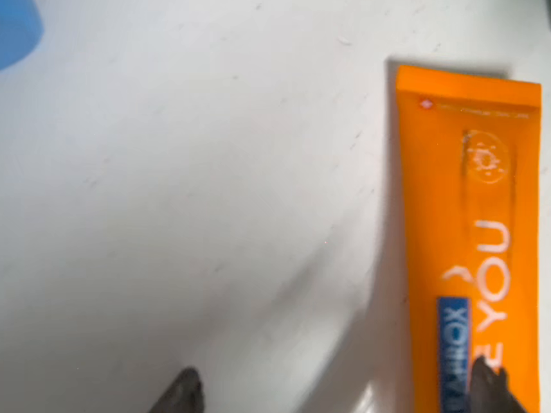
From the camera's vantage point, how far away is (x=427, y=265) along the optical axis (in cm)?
10.8

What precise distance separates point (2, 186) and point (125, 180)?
0.023 meters

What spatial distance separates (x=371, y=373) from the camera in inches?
4.55

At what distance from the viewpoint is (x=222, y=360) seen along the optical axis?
0.353 feet

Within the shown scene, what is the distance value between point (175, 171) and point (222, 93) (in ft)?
0.069

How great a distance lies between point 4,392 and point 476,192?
0.112 meters

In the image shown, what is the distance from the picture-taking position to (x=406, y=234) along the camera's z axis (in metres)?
0.118

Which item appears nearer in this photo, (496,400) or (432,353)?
(496,400)

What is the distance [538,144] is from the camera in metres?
0.116

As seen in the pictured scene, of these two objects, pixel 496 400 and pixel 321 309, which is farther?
pixel 321 309

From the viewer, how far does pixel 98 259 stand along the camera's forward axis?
0.334 ft

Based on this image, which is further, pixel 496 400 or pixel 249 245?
pixel 249 245

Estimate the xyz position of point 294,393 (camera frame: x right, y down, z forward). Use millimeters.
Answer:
(6, 41, 111)

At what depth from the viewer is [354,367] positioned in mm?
115

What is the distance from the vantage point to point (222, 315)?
4.24 inches

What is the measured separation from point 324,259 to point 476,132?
52mm

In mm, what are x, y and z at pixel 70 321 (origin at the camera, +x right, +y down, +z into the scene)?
(-42, 22, 101)

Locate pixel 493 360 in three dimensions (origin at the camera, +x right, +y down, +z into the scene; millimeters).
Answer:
(53, 34, 104)

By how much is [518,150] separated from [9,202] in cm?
12.4

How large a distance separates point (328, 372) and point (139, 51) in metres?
0.086

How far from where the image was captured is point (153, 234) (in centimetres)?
10.4
